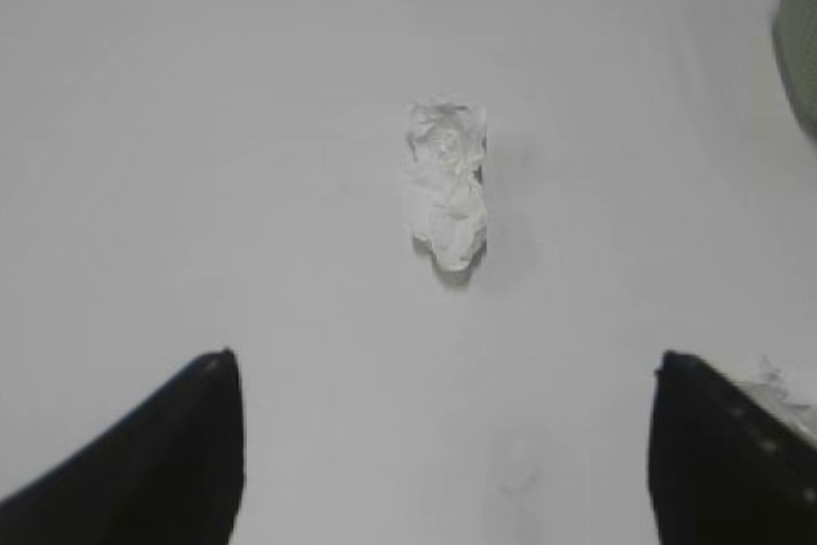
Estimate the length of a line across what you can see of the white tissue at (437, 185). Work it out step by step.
Actual size ≈ 3.7 cm
Opposite edges: (407, 185), (481, 185)
Apparent size = 481 - 407 = 74 px
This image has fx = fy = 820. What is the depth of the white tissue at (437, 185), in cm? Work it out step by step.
Distance = focal length * actual size / apparent size = 820 * 3.7 / 74 = 41.0 cm
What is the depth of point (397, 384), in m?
0.357
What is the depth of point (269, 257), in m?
0.393
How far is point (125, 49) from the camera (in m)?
0.476
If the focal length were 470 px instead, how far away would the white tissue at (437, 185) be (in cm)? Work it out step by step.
Distance = focal length * actual size / apparent size = 470 * 3.7 / 74 = 23.5 cm
